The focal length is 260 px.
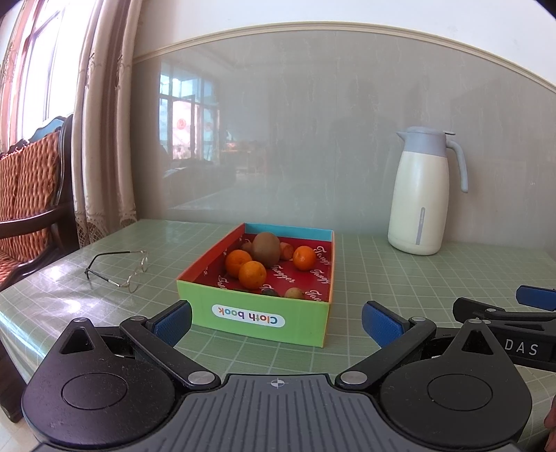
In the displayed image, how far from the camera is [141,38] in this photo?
1.902ft

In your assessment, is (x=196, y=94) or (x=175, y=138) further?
(x=175, y=138)

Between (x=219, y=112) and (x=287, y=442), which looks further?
(x=219, y=112)

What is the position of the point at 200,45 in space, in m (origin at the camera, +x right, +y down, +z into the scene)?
(-0.219, -0.550, 0.558)

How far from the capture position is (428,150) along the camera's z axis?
42.8 cm

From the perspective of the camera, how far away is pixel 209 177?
2.218 feet

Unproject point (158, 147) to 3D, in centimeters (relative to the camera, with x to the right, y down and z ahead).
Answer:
(-35.3, -27.6, 68.1)

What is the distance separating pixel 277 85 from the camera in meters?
0.561

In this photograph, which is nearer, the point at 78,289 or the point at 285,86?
the point at 78,289

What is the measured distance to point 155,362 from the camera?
66 millimetres

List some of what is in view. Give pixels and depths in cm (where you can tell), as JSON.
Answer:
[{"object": "colourful open box", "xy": [255, 315], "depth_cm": 25.1}, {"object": "brown kiwi", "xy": [266, 248], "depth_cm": 40.9}, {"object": "wooden chair", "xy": [31, 194]}]

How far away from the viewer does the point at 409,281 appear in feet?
1.258

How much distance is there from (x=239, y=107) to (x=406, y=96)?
419 millimetres

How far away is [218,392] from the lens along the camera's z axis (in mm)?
55

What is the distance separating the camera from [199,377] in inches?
2.38

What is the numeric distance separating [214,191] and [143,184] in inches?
10.15

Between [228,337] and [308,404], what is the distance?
0.751 feet

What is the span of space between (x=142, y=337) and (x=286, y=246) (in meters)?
0.377
